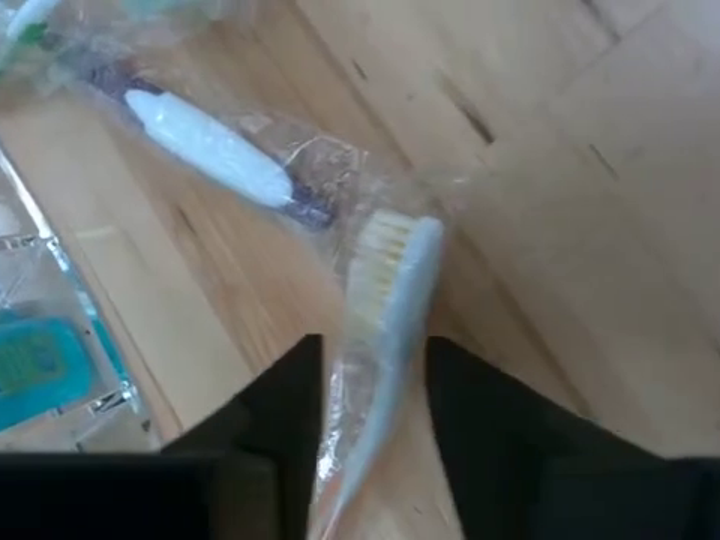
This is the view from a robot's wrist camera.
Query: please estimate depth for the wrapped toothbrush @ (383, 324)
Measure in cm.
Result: Estimated at 10.3 centimetres.
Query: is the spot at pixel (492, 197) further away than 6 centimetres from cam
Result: yes
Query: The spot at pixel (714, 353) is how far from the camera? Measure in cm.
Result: Looks like 8.9 centimetres.
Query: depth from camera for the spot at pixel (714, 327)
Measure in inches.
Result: Close to 3.5 inches.
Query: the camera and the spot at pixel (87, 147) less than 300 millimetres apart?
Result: yes
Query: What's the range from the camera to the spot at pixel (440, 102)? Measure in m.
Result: Roughly 0.103 metres from the viewpoint.
